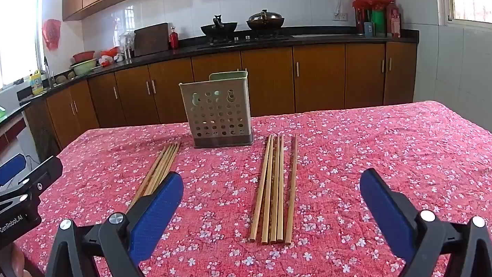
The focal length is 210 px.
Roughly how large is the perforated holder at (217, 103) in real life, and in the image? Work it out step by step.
Physical span ≈ 15.6 cm
Opposite edges: (212, 73), (219, 147)
Span in pixels = √((219 - 212)² + (147 - 73)²) = 74 px
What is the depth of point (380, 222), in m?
0.078
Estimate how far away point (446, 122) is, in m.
0.449
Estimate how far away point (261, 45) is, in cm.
148.6
